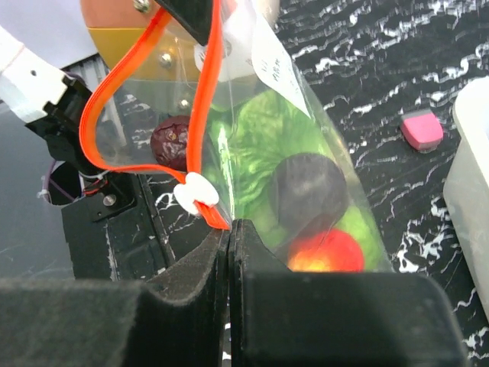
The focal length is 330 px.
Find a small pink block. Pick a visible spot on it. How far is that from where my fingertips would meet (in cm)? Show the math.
Where the fingertips would meet: at (231, 225), depth ≈ 14.9 cm
Small pink block: at (422, 128), depth ≈ 44.3 cm
Ahead = object depth - fingertip depth = 44.3 - 14.9 = 29.4 cm
Right of the fingertips ≈ 23.9 cm
Down from the fingertips ≈ -9.6 cm
Distance = √(ahead² + right² + down²) = √(29.4² + 23.9² + (-9.6)²) = 39.1 cm
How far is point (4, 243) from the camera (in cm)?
48.9
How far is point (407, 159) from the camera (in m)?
0.444
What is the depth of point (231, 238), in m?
0.120
